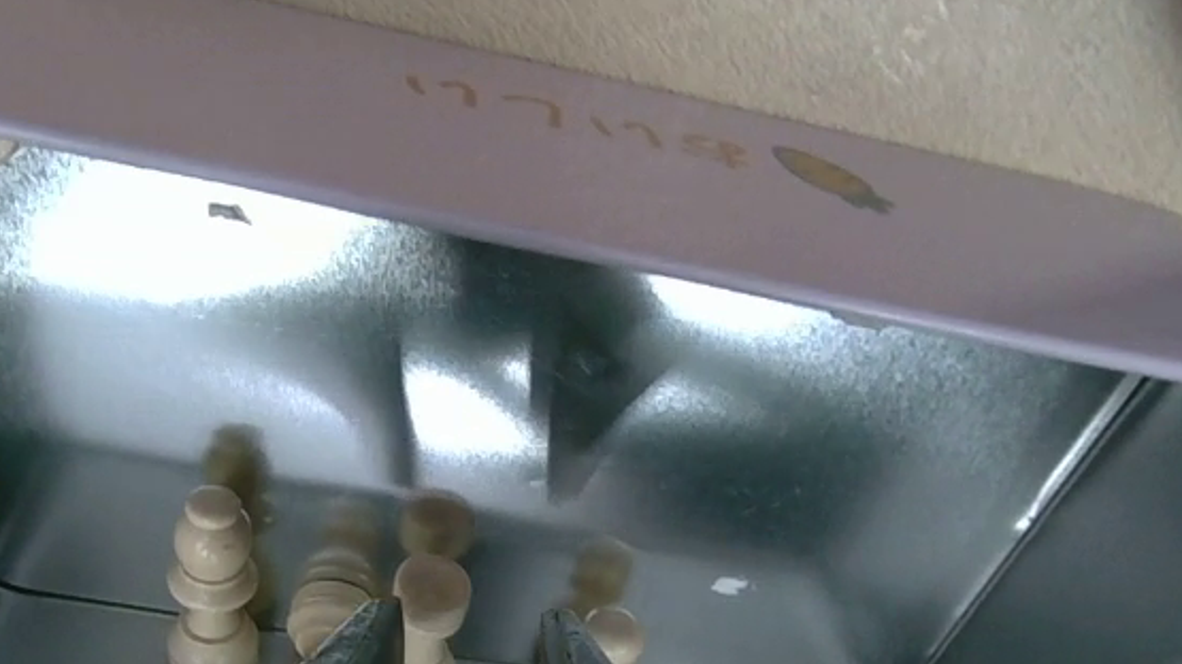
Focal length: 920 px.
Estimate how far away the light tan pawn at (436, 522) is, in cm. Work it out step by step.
Physical size ≈ 1.3 cm
Endpoints: (400, 519), (474, 527)
Size in pixels = √((474 - 400)² + (527 - 519)²) = 74 px
Depth = focal length · physical size / size in pixels = 920 · 1.3 / 74 = 16.2 cm
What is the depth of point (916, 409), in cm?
14.9
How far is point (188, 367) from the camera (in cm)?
14.6
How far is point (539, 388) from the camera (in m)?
0.147
